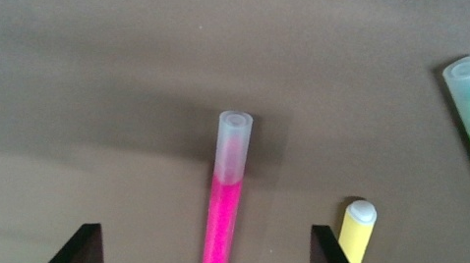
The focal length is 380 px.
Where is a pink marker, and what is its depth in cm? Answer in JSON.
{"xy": [224, 205], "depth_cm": 20.2}
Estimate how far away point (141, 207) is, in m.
0.221
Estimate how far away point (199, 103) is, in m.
0.181
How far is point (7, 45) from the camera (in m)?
0.173
